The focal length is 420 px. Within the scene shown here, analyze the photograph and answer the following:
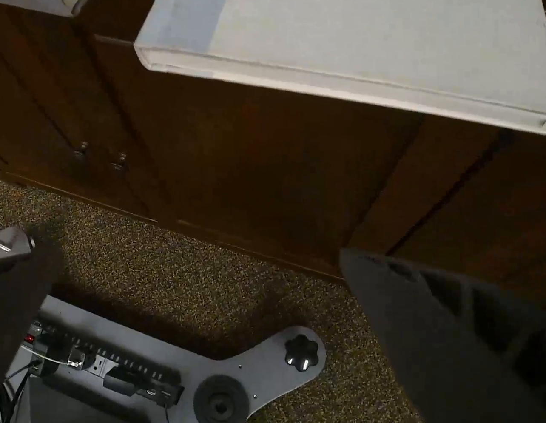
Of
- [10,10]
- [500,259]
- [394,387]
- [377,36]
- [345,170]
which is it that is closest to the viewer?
[377,36]

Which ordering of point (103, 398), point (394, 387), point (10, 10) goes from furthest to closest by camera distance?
point (394, 387) > point (103, 398) > point (10, 10)

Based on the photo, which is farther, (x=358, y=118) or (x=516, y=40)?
(x=358, y=118)

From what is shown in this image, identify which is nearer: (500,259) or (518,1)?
(518,1)

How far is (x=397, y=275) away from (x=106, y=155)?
1.790 feet

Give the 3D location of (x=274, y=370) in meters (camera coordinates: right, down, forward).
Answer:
(0.007, 0.291, 0.784)

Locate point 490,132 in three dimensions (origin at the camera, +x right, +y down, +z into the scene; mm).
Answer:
(160, -54, 306)

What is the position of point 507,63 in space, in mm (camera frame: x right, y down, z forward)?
(107, -64, 181)

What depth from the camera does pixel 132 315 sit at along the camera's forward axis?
90.3 centimetres

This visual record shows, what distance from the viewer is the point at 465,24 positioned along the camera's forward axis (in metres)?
0.19

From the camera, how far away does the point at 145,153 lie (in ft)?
1.70

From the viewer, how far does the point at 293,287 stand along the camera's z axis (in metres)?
0.93

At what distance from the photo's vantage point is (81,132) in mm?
513

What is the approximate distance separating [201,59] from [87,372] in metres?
0.74

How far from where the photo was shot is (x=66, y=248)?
0.95 meters

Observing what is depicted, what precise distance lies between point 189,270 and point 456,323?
2.934ft

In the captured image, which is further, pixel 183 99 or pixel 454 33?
pixel 183 99

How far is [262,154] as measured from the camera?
1.427 ft

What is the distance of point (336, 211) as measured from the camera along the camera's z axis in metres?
0.53

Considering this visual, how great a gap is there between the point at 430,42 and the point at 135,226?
888 mm

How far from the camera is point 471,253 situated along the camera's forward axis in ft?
1.76

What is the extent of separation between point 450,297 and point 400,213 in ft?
1.32

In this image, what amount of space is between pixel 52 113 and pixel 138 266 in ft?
1.72
